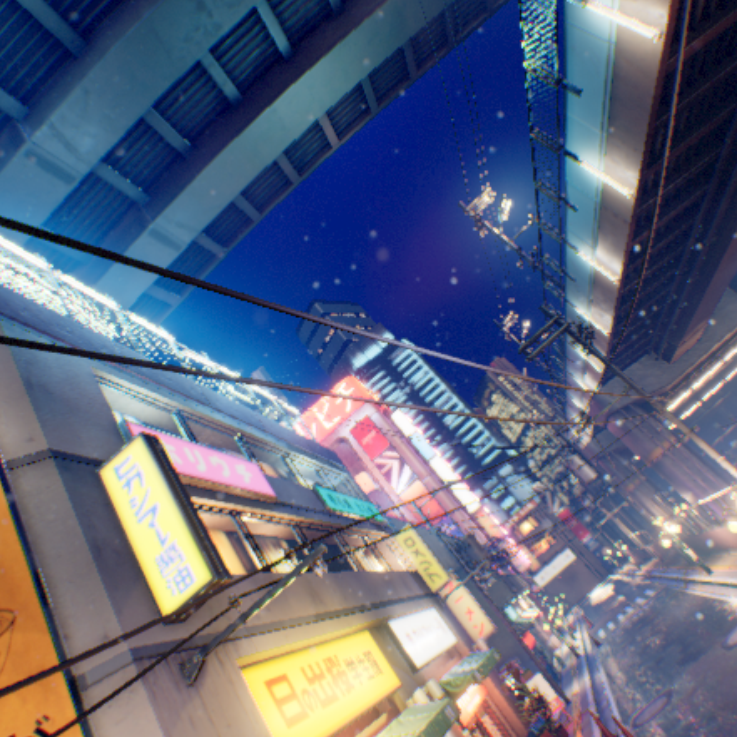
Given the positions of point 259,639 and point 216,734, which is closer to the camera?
point 216,734

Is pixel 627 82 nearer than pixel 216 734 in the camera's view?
No

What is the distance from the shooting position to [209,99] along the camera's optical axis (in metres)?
21.6

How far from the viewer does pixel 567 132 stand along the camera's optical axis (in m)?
15.0

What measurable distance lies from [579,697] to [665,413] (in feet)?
39.9

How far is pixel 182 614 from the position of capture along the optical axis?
6.91 meters

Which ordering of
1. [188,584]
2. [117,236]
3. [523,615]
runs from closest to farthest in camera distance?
[188,584] < [117,236] < [523,615]

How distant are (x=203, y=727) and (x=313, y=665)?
349cm

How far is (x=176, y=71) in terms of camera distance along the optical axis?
18518 mm

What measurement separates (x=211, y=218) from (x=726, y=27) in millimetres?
19199

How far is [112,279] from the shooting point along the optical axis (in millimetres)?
22903

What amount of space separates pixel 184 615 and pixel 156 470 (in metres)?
1.97

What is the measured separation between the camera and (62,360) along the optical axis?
9.45 metres

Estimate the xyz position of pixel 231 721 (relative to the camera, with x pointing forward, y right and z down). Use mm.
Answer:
(6536, -1655, 4250)

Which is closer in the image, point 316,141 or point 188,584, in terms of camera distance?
point 188,584

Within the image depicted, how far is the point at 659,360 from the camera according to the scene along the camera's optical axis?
98.0 ft

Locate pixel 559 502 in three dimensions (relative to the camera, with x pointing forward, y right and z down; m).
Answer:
(75.41, 26.66, 18.66)

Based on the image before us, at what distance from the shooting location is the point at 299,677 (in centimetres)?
869

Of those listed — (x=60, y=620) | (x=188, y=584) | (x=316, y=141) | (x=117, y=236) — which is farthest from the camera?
(x=316, y=141)

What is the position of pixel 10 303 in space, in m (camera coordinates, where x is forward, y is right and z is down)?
(9.31, -6.27, -1.15)

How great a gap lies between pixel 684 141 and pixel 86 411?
51.3ft

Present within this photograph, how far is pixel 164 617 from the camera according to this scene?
3916mm

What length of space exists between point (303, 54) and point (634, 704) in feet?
84.9
